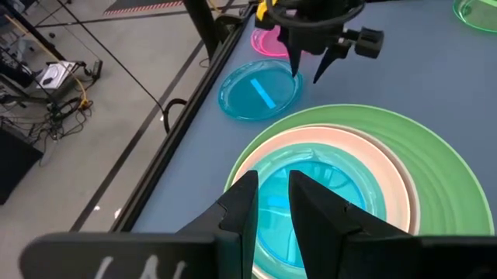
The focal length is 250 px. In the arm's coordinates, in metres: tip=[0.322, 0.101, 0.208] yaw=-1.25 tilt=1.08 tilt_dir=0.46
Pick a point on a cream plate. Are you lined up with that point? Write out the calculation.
Cream plate: at (380, 167)
Going straight down, the gripper lands: below the picture
Offset right in the picture ≈ 0.091 m
Offset up in the picture ≈ 0.097 m
Picture right, in the arm's axes = (cos(yaw), sin(yaw)) = (cos(-1.25), sin(-1.25)) = (0.315, -0.949)
Picture up, in the arm's axes = (-sin(yaw), cos(yaw)) = (0.949, 0.315)
Move = offset right × picture right + offset up × picture up = 0.091 × (0.315, -0.949) + 0.097 × (0.949, 0.315) = (0.121, -0.056) m
Goal = tip + move = (0.322, 0.101) + (0.121, -0.056) = (0.443, 0.045) m
Length of the move = √(0.121² + (-0.056)²) = 0.133 m
Lined up (within 0.02 m)? 0.133 ≥ 0.02, so no
